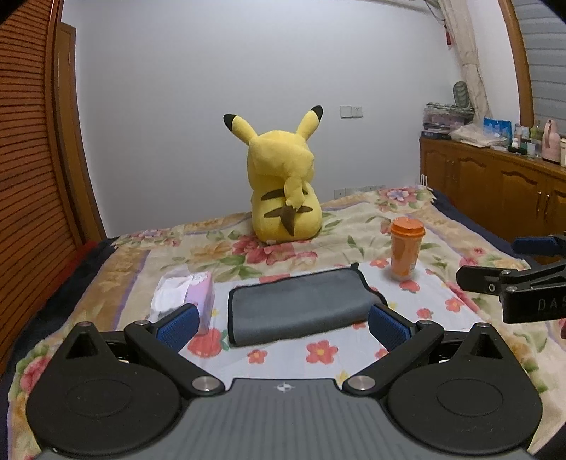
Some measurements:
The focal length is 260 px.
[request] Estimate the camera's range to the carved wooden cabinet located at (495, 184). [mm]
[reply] 1095 millimeters, roughly.
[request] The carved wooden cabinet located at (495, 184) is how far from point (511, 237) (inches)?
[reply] ~12.2 inches
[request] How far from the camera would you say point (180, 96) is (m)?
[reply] It's 1.409 meters away.
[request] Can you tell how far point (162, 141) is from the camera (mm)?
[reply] 1516 millimeters, roughly.
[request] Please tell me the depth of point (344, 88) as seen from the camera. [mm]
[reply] It's 1543 millimeters away.
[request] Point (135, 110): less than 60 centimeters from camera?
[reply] No
